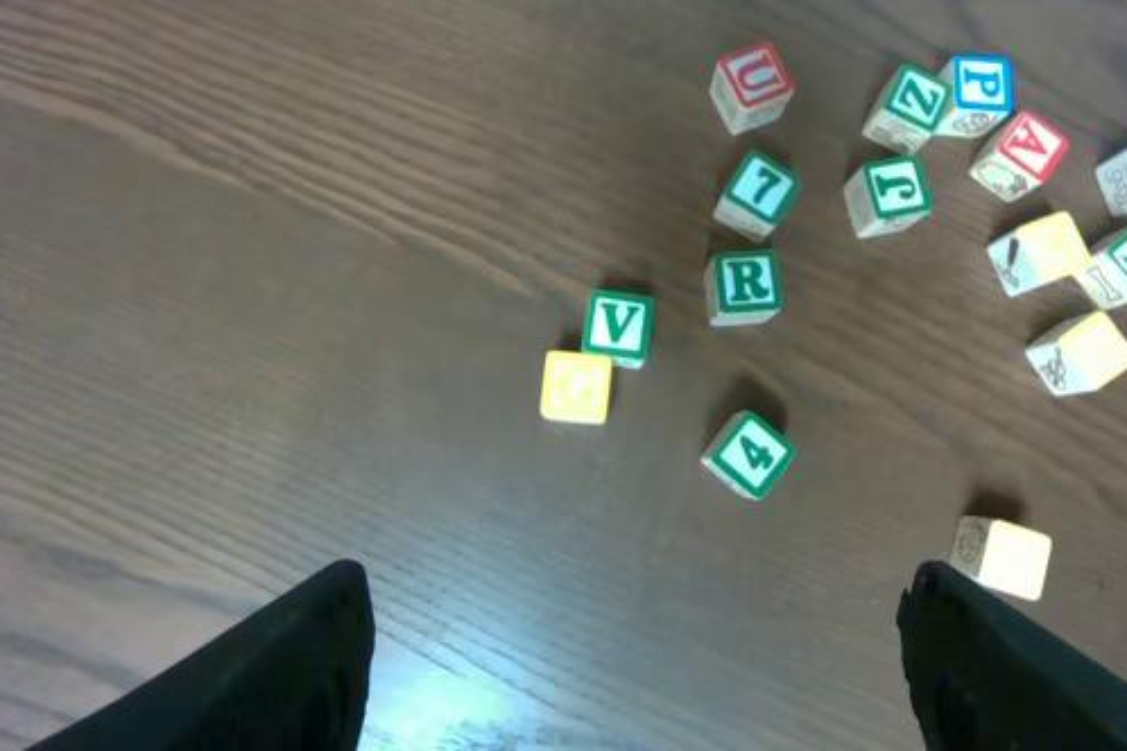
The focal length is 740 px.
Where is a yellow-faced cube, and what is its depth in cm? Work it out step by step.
Pixel: (578, 374)
Edges: (572, 423), (580, 353)
Size in the image = sqrt((580 - 572)**2 + (423 - 353)**2) = 70 px
Actual size ~ 3.2 cm
Distance from the camera = focal length * actual size / size in the image = 740 * 3.2 / 70 = 33.8 cm
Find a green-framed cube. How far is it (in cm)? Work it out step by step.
Pixel: (618, 311)
Edges: (584, 323), (651, 334)
Size in the image = sqrt((651 - 584)**2 + (334 - 323)**2) = 68 px
Actual size ~ 3.2 cm
Distance from the camera = focal length * actual size / size in the image = 740 * 3.2 / 68 = 34.8 cm
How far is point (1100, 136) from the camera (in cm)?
40.7
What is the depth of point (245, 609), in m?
0.341
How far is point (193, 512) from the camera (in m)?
0.347
